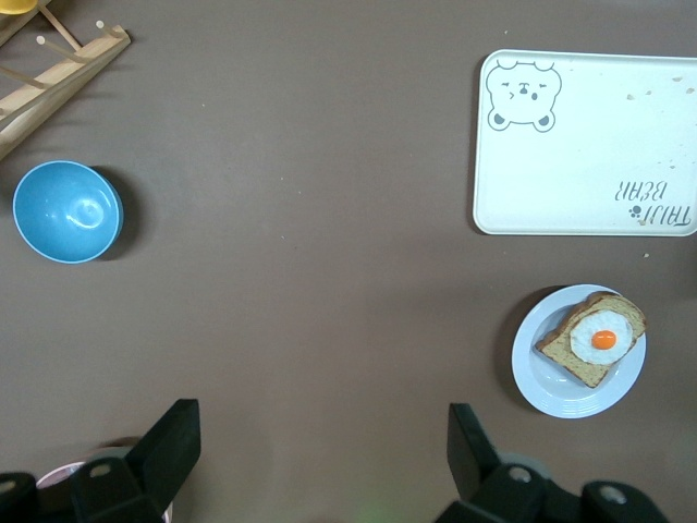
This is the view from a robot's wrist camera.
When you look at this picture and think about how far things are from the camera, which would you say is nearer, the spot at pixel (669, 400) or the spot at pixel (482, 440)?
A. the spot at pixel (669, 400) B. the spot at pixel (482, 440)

B.

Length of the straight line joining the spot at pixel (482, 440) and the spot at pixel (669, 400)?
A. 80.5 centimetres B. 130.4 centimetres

A.

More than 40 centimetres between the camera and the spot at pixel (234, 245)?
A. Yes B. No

A.

